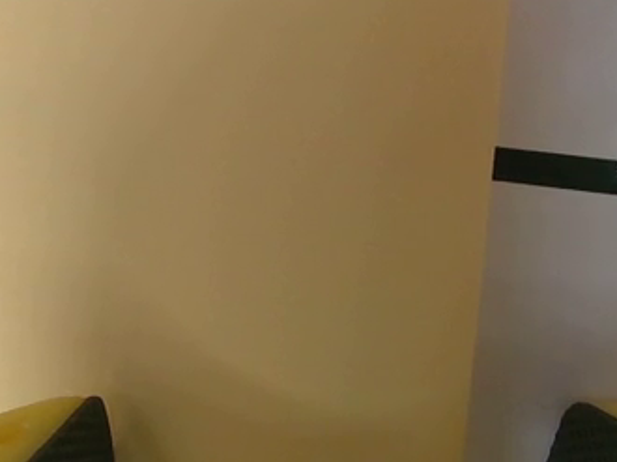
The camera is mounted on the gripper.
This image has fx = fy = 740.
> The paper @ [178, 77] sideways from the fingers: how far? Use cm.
left: 2.0 centimetres
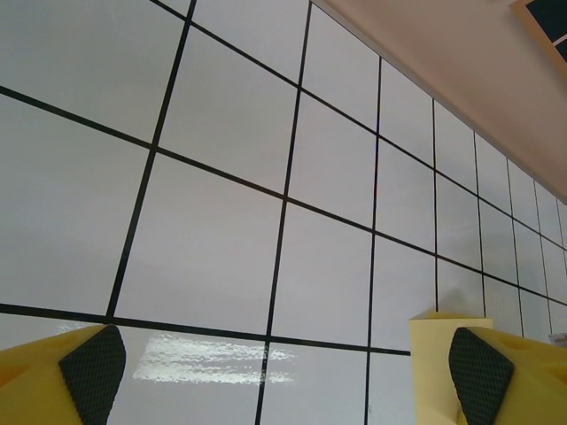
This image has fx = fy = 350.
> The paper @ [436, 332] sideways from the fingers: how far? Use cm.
right: 14.5 centimetres
